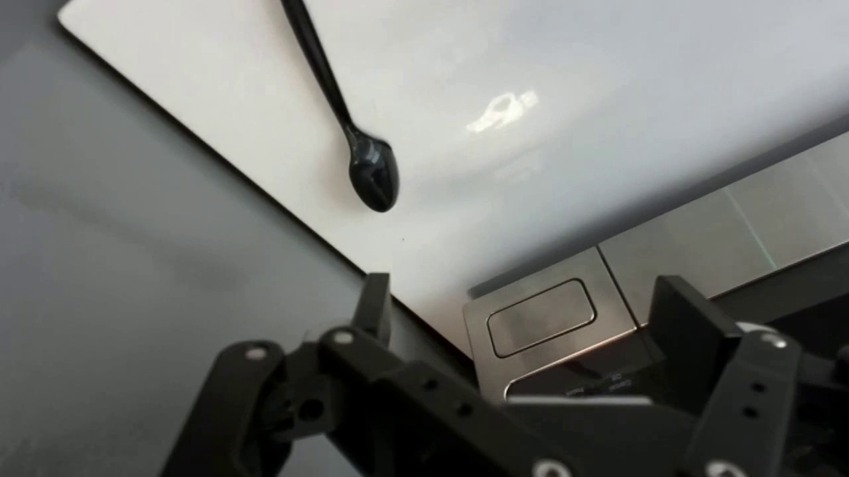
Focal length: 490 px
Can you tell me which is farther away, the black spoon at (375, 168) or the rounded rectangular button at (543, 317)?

The rounded rectangular button

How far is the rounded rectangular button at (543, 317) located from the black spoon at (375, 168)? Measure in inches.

5.4 in

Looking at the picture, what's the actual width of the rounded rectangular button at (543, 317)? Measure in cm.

3.1 cm

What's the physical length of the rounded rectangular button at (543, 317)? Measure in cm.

6.5 cm

